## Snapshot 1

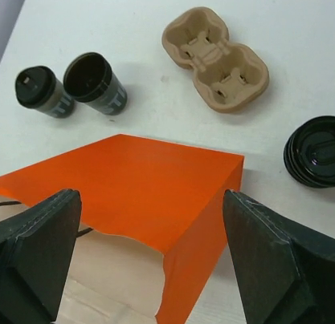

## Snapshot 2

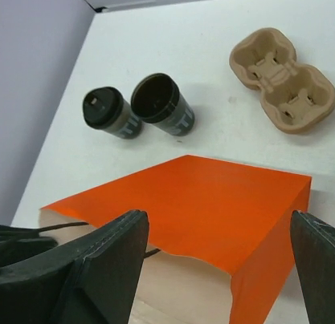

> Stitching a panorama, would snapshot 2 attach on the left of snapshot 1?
Yes.
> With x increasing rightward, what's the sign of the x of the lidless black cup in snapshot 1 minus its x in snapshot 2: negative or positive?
Negative.
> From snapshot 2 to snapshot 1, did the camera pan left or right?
Right.
